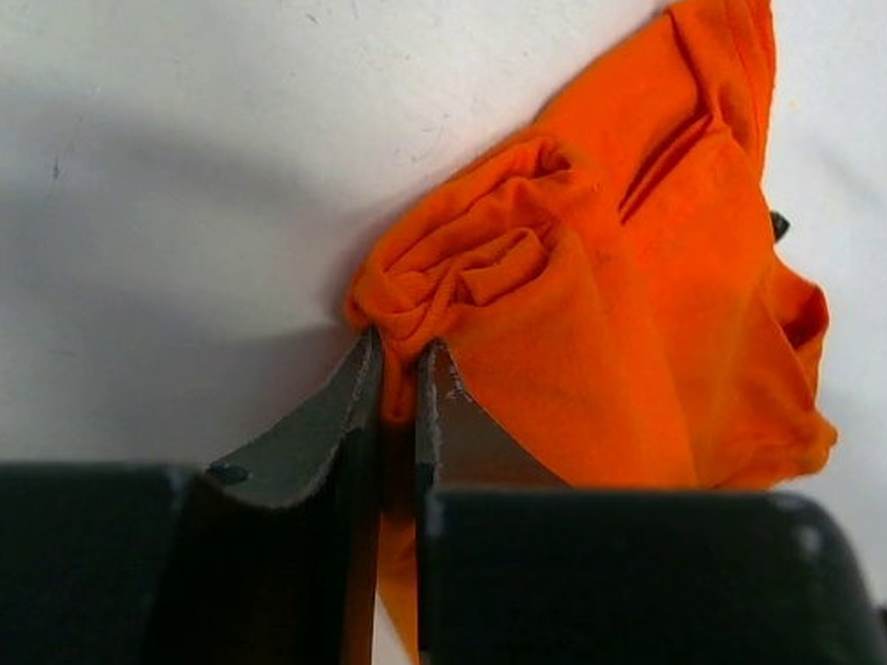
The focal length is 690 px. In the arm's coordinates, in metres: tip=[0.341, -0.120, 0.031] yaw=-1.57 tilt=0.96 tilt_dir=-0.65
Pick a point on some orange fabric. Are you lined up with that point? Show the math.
Orange fabric: at (595, 269)
Where the gripper would land if lowered straight down: (354, 331)
Error right in the image ≈ 0.064 m
Error up in the image ≈ 0.011 m
Image right, in the arm's axes = (cos(yaw), sin(yaw)) = (cos(-1.57), sin(-1.57)) = (0.001, -1.000)
Image up, in the arm's axes = (-sin(yaw), cos(yaw)) = (1.000, 0.001)
Move = error right × image right + error up × image up = 0.064 × (0.001, -1.000) + 0.011 × (1.000, 0.001) = (0.011, -0.064) m
New position = tip + move = (0.341, -0.120) + (0.011, -0.064) = (0.352, -0.184) m
Distance to move = √(0.011² + (-0.064)²) = 0.065 m
Lined up (within 0.02 m)? 0.065 ≥ 0.02, so no
